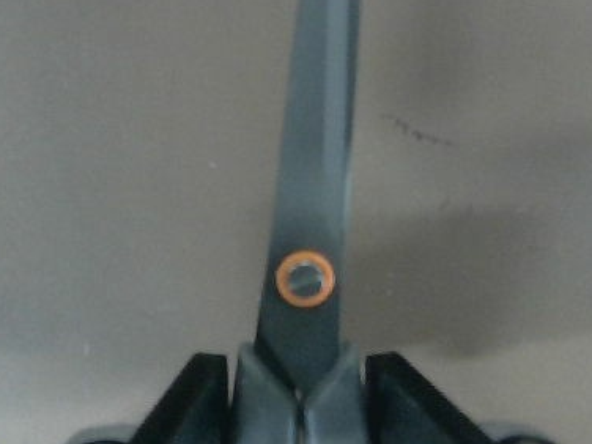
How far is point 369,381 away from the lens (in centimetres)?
14.1

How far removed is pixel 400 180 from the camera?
6.53 inches

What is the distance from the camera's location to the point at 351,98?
144 mm

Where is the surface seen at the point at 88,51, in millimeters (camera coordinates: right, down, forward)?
(-45, -37, 155)

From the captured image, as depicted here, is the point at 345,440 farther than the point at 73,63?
No

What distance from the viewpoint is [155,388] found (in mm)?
180

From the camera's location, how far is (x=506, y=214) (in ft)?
0.556

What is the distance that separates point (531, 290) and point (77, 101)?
113 millimetres

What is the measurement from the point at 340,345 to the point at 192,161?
53mm

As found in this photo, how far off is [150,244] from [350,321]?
5.1cm

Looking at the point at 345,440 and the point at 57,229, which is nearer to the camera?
the point at 345,440

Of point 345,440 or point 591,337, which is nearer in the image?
point 345,440

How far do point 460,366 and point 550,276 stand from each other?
30 millimetres

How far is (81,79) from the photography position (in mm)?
157

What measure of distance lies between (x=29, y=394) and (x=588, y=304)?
137 mm

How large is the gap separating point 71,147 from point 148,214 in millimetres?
23

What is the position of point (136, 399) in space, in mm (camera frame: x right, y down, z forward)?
(-40, 44, 181)

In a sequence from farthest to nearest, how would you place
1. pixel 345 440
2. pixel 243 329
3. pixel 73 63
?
pixel 243 329
pixel 73 63
pixel 345 440

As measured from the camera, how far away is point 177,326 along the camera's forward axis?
17.6 centimetres

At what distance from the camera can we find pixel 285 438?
0.442 feet

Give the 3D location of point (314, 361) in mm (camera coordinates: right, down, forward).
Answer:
(3, 26, 140)

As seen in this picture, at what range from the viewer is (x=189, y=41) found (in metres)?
0.155

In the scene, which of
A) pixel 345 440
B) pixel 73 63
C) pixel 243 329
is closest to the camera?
pixel 345 440
